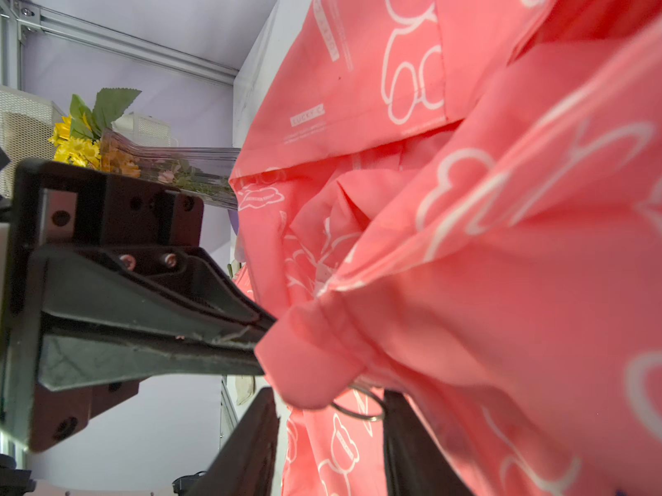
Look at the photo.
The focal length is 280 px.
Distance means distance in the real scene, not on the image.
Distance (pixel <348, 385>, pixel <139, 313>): 2.9 inches
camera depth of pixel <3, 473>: 11.0 inches
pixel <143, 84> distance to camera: 23.2 inches
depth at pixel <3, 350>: 4.0 inches
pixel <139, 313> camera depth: 3.7 inches
